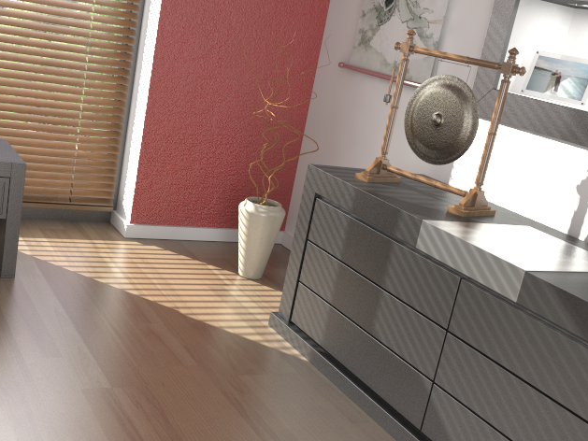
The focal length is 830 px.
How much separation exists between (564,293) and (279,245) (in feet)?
7.49

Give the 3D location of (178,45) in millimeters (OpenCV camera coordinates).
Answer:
(-495, -746, 3547)

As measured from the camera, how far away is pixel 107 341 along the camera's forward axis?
258 centimetres

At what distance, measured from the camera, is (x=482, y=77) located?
2.92 m

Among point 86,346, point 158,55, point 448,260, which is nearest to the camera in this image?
point 448,260

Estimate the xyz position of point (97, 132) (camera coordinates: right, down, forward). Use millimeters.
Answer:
(-876, -394, 3680)

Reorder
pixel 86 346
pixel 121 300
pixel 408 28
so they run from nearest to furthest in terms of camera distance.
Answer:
pixel 86 346, pixel 121 300, pixel 408 28

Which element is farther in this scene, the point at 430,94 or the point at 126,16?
the point at 126,16

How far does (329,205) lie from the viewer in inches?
107

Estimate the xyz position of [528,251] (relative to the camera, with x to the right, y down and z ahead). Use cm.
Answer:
(60, 8, 217)

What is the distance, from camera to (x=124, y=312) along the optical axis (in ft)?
9.30

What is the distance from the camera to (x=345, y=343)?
260 centimetres

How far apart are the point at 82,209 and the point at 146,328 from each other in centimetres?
117

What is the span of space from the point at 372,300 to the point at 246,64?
5.30ft

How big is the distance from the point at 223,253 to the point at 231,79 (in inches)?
30.6

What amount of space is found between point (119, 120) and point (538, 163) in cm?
188

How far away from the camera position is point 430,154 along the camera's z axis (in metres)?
2.63

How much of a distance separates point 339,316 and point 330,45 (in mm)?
1611

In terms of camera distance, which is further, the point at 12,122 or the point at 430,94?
the point at 12,122

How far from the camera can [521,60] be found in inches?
114

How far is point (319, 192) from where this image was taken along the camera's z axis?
277cm

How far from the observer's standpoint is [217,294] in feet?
10.5

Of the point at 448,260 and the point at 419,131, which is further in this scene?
the point at 419,131
